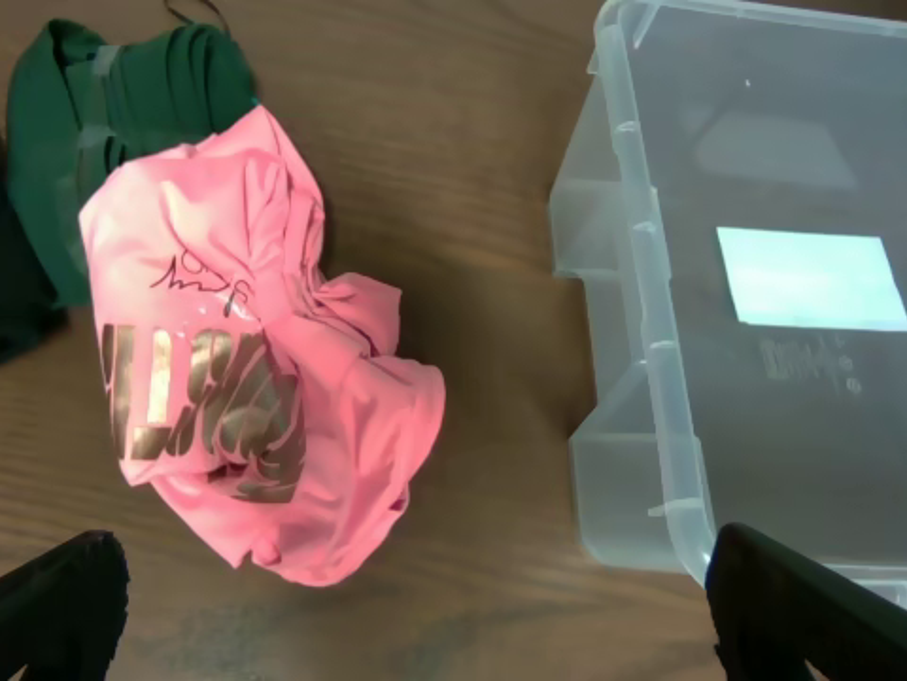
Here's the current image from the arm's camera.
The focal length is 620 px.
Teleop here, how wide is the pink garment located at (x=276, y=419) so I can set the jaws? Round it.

6 inches

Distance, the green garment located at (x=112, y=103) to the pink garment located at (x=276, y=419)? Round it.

9 inches

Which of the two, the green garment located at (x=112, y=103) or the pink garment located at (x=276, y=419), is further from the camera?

The green garment

